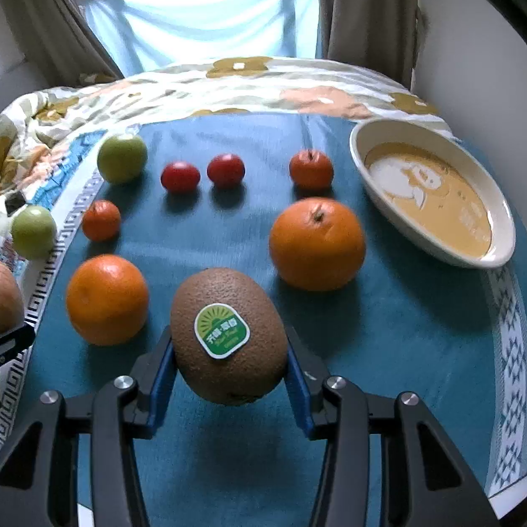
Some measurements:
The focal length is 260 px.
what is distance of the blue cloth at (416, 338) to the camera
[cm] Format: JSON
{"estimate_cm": 13.6}
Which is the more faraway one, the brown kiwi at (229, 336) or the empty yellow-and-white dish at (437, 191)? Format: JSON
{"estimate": "empty yellow-and-white dish"}
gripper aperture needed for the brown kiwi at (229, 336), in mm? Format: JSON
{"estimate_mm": 45}
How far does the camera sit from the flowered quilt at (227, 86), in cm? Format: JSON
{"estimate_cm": 75.1}
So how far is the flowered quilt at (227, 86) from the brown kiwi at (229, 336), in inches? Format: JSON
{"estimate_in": 36.9}
